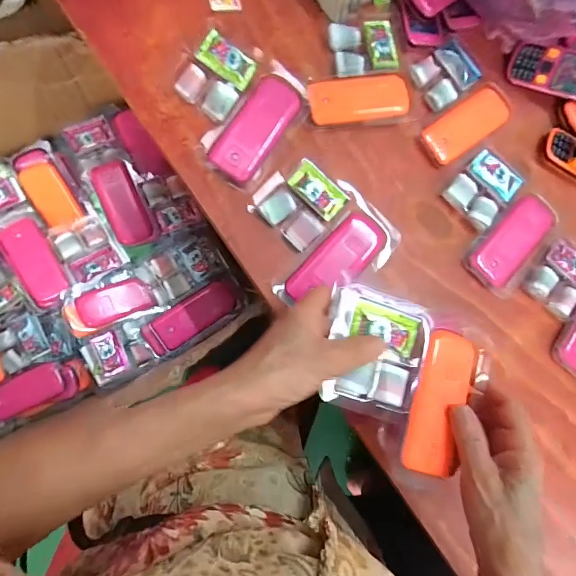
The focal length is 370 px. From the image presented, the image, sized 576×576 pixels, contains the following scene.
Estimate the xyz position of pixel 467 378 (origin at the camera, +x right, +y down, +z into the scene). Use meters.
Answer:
(0.139, 0.070, 0.284)

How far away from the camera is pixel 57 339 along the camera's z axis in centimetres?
49.3

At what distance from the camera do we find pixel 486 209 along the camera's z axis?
38.5 centimetres

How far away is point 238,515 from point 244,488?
97mm

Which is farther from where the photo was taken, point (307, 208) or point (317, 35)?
point (317, 35)

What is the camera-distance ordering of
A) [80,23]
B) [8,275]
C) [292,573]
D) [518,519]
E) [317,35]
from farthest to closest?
[8,275] > [317,35] > [80,23] > [518,519] > [292,573]

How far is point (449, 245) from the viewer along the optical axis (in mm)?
386

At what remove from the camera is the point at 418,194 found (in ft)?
1.264

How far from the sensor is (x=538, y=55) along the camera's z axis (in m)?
0.409

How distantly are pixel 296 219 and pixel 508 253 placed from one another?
0.741ft

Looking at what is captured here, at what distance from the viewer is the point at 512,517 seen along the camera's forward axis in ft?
0.757

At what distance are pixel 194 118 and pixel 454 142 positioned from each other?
0.270 meters

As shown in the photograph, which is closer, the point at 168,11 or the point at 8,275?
the point at 168,11

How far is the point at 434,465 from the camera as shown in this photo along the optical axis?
0.876ft

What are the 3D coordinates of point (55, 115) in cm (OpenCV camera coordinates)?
(-33.4, -24.8, 52.6)

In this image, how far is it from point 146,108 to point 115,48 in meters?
0.061

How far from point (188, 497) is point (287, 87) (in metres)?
0.399

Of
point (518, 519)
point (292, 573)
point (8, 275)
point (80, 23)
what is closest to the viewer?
point (292, 573)

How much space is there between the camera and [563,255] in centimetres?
39.1

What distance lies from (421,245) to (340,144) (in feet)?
0.440

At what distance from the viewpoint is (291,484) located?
37.6cm

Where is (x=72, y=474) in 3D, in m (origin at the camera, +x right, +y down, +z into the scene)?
(-0.123, 0.106, 0.208)
